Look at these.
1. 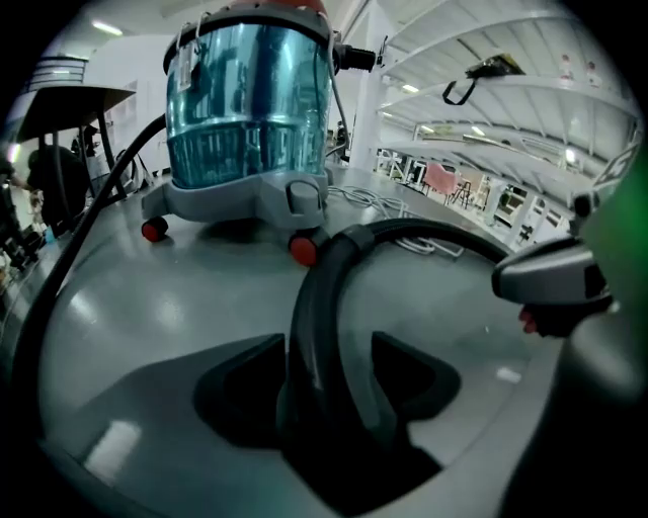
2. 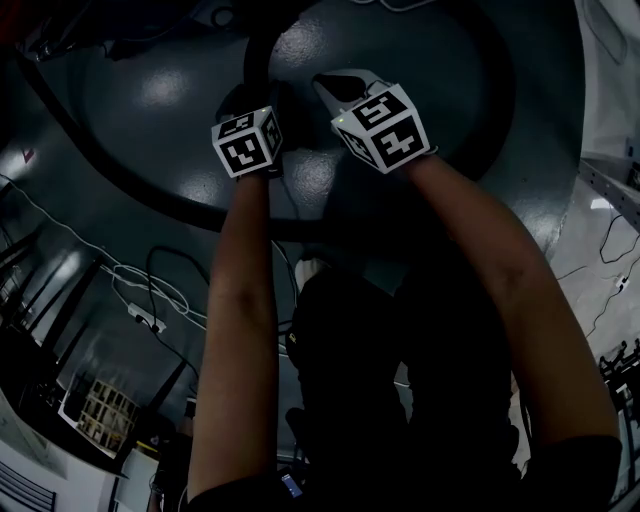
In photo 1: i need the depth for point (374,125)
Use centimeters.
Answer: 133
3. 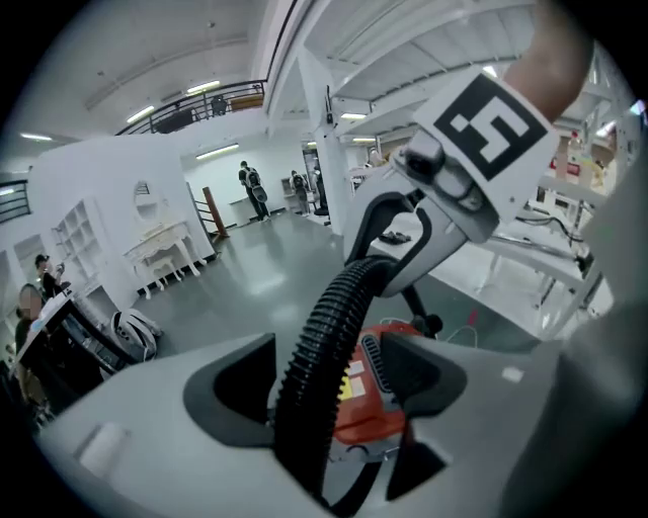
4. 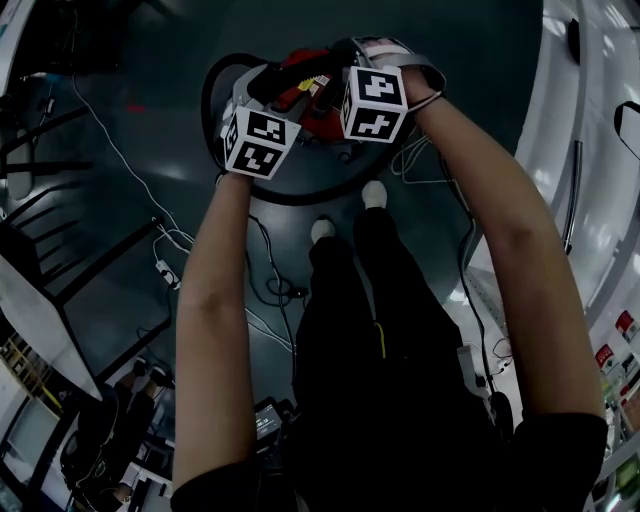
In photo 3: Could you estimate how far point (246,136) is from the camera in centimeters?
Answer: 352
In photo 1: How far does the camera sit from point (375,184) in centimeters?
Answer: 83
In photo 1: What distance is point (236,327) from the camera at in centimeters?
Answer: 12
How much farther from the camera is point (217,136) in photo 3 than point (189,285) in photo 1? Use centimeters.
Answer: 261
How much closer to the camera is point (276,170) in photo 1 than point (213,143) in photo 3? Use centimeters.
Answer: 282
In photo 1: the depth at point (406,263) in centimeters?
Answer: 23
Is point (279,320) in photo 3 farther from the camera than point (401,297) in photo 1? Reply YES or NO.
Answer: YES
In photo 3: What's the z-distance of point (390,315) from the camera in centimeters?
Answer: 79
